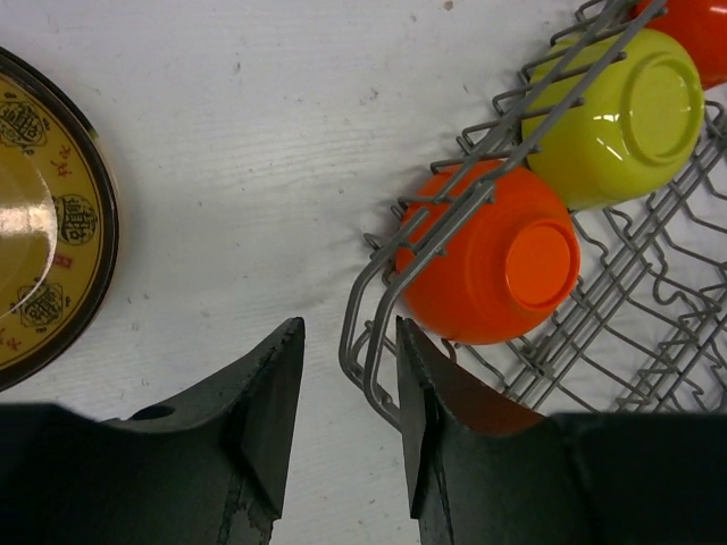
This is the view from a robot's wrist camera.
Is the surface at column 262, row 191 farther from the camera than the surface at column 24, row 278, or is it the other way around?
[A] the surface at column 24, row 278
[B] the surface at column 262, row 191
B
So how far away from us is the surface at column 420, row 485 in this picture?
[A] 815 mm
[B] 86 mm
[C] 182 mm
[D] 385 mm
B
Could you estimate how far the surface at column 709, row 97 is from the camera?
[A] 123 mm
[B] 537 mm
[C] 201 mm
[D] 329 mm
D
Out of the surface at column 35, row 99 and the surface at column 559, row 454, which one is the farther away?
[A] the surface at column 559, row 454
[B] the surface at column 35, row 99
B
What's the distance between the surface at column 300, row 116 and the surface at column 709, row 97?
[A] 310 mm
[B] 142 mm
A
